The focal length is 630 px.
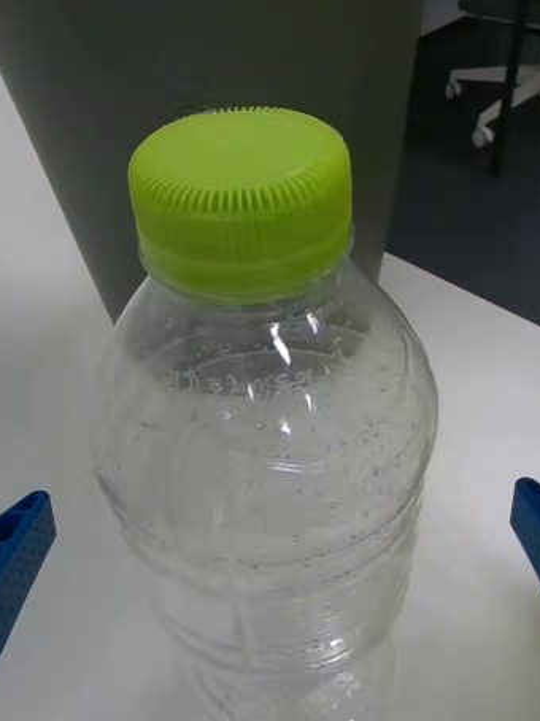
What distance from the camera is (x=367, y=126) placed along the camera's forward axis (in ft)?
0.79

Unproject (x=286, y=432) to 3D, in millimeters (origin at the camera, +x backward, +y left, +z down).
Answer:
(-92, -2, 10)

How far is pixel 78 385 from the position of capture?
1.125ft

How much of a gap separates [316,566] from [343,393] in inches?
1.21

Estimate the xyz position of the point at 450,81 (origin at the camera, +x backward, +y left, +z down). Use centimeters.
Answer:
(-230.3, -68.9, -106.7)

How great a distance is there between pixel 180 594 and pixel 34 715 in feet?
0.51

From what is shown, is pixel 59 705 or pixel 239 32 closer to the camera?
pixel 239 32

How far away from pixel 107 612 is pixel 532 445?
0.20 metres

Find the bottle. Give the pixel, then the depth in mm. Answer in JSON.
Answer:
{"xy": [264, 447], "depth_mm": 92}

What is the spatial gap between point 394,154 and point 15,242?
0.29 m

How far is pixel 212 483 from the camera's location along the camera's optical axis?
0.10 m

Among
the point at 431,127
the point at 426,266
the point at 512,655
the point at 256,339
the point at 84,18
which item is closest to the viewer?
the point at 256,339

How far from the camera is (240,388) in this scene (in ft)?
0.30

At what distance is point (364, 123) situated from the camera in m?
0.24

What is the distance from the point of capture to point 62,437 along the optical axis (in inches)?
12.48

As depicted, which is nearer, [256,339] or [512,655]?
[256,339]

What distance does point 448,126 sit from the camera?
84.88 inches

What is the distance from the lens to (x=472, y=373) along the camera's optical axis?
32.7 cm
